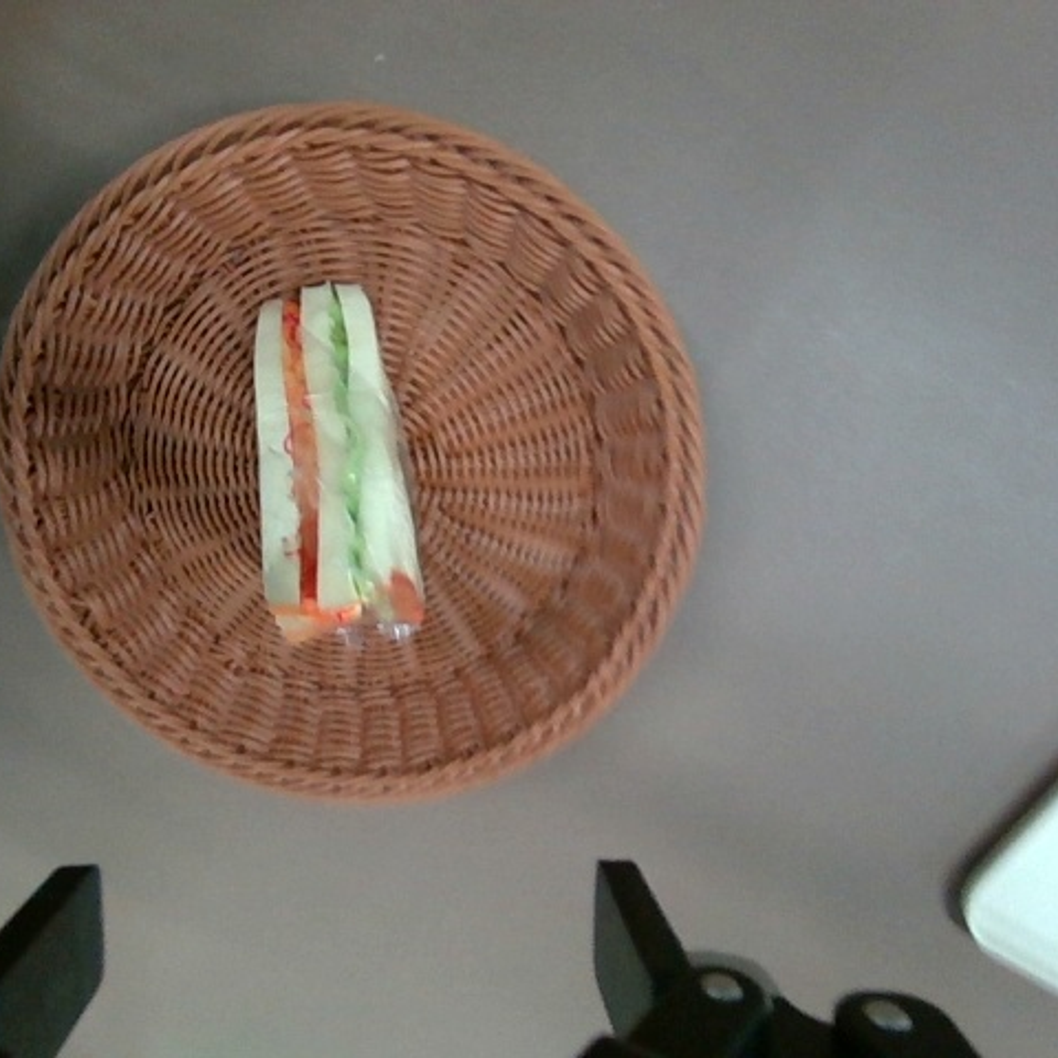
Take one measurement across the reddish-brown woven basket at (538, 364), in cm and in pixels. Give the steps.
Physical size ≈ 28.9 cm
Edges: (348, 106), (348, 796)
Apparent size = 796 − 106 = 690 px
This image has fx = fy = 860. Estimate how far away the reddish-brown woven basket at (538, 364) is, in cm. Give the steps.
Depth = focal length × physical size ÷ apparent size = 860 × 28.9 ÷ 690 = 36.0 cm
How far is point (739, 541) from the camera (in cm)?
41.0
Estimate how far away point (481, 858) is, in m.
0.463
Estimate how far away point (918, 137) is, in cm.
36.0
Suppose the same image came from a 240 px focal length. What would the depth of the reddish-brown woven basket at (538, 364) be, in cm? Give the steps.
Depth = focal length × physical size ÷ apparent size = 240 × 28.9 ÷ 690 = 10.1 cm
